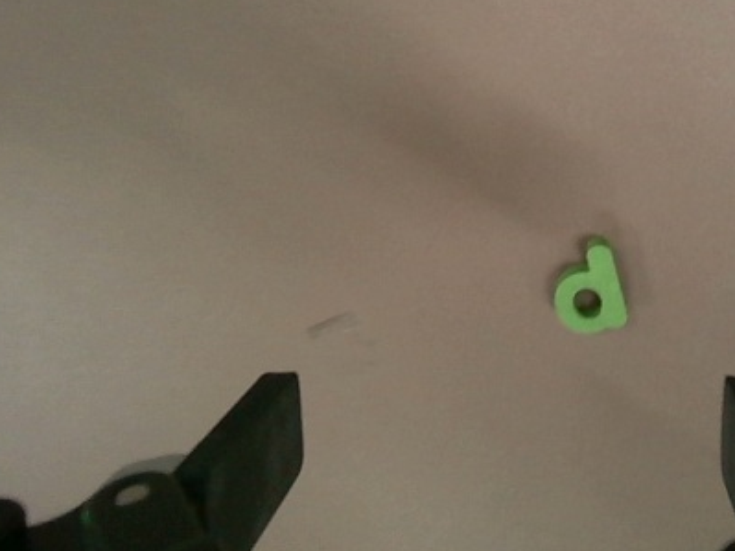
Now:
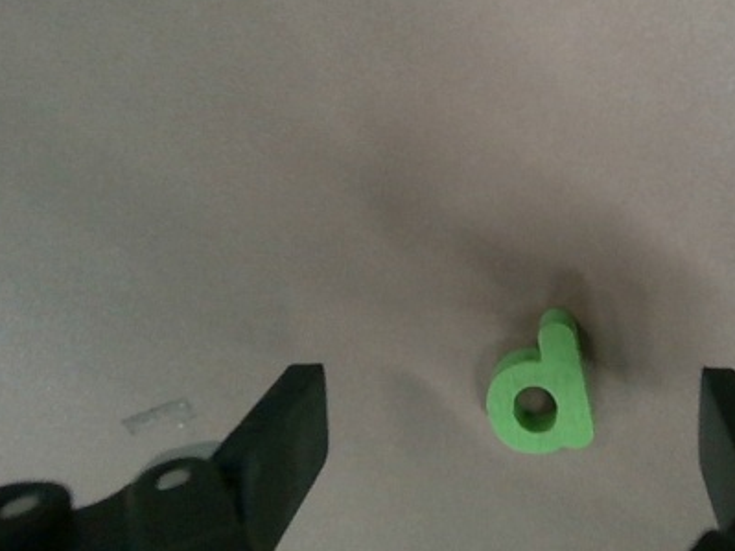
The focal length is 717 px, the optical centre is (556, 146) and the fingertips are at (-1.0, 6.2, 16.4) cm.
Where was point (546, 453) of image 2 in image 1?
[596, 332]
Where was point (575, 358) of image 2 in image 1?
[612, 268]
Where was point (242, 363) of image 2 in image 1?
[382, 281]
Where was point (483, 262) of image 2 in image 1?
[537, 203]
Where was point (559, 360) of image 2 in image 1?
[601, 270]
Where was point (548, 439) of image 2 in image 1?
[596, 322]
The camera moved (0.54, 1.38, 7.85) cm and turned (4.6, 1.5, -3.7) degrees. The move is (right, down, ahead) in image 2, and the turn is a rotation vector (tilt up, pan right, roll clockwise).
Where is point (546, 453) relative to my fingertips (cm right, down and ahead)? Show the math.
In image 1: (596, 332)
Lens distortion: small
Without the rotation = (596, 332) rotated by (-4.6, -1.5, 3.7) degrees = (564, 396)
Disparity in y = 396 - 453 = -57 px
Pixels from centre = 396 - 146 = 250 px
Depth = (focal length × move down - pixels from centre × move ahead) / disparity = (717 × 1.38 - 250 × 7.85) / (-57) = (989.46 - 1962.5) / (-57) = -973.04 / (-57) = 17.1 cm
Right of the camera = (x - centre x) × depth / focal length = (546 - 556) × 17.1 / 717 = -0.2 cm
Down from the camera = (y - centre y) × depth / focal length = (453 - 146) × 17.1 / 717 = 7.3 cm
From the fingertips = (right, down, depth) - fingertips = (-0.2, 7.3, 17.1) - (-1.0, 6.2, 16.4) = (0.8, 1.1, 0.7) cm
Between the fingers? maybe
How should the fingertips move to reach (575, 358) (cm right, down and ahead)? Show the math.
In image 1: (612, 268)
Lens distortion: small
Without the rotation = (612, 268) rotated by (-4.6, -1.5, 3.7) degrees = (584, 331)
Disparity in y = 331 - 358 = -27 px
Pixels from centre = 331 - 146 = 185 px
Depth = (focal length × move down - pixels from centre × move ahead) / disparity = (717 × 1.38 - 185 × 7.85) / (-27) = (989.46 - 1452.25) / (-27) = -462.79 / (-27) = 17.1 cm
Right of the camera = (x - centre x) × depth / focal length = (575 - 556) × 17.1 / 717 = 0.5 cm
Down from the camera = (y - centre y) × depth / focal length = (358 - 146) × 17.1 / 717 = 5.1 cm
From the fingertips = (right, down, depth) - fingertips = (0.5, 5.1, 17.1) - (-1.0, 6.2, 16.4) = (1.5, -1.1, 0.7) cm
Between the fingers? maybe
